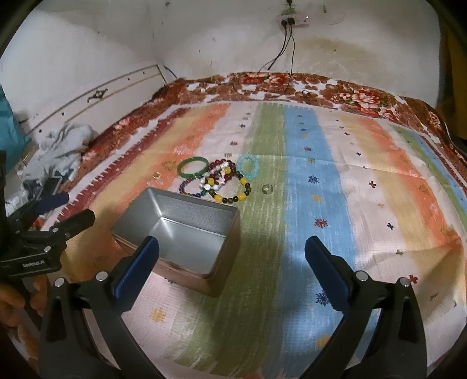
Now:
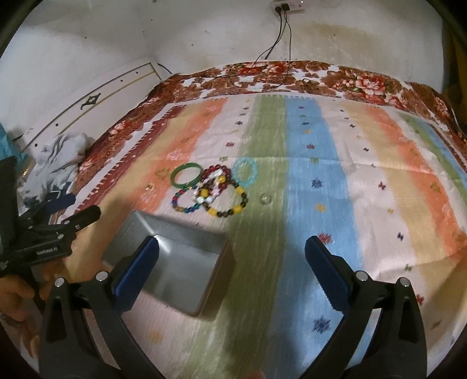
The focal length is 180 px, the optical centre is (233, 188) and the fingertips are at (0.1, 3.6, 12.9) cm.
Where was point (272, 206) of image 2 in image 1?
[273, 195]
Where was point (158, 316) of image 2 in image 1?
[162, 295]
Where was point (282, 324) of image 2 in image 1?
[286, 297]
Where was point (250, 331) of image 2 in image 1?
[255, 305]
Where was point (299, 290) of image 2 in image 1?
[300, 266]
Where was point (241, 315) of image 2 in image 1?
[246, 290]
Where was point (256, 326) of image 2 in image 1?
[261, 300]
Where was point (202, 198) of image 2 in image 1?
[209, 185]
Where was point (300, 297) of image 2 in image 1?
[302, 272]
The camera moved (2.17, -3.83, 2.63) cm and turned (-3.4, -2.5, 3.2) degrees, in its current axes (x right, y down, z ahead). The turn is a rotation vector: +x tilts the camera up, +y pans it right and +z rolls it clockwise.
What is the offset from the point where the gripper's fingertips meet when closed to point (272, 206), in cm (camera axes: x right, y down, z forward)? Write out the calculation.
Same point in image 1: (273, 195)
Lens distortion: small
With the camera's turn undone = (273, 195) rotated by (3.4, 2.5, -3.2) degrees = (281, 182)
Disparity in y = 182 − 206 = -24 px
Pixels from centre = 182 − 188 = -6 px
Depth = (focal length × move down − pixels from centre × move ahead) ÷ disparity = (180 × (-3.83) − (-6) × 2.63) ÷ (-24) = (-689.4 − (-15.78)) ÷ (-24) = -673.62 ÷ (-24) = 28.1 cm
Right of the camera = (x − centre x) × depth ÷ focal length = (272 − 233) × 28.1 ÷ 180 = 6.1 cm
Down from the camera = (y − centre y) × depth ÷ focal length = (206 − 188) × 28.1 ÷ 180 = 2.8 cm
From the fingertips = (right, down, depth) − fingertips = (6.1, 2.8, 28.1) − (0.1, 3.6, 12.9) = (6.0, -0.8, 15.2) cm
Between the fingers? no
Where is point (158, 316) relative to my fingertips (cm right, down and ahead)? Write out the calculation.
Same point in image 1: (162, 295)
Lens distortion: too large to triangulate
Estimated depth ≈ 17.4 cm
Right of the camera ≈ -9.7 cm
Down from the camera ≈ 16.6 cm
From the fingertips = (right, down, depth) − fingertips = (-9.7, 16.6, 17.4) − (0.1, 3.6, 12.9) = (-9.8, 13.0, 4.5) cm
Between the fingers? no
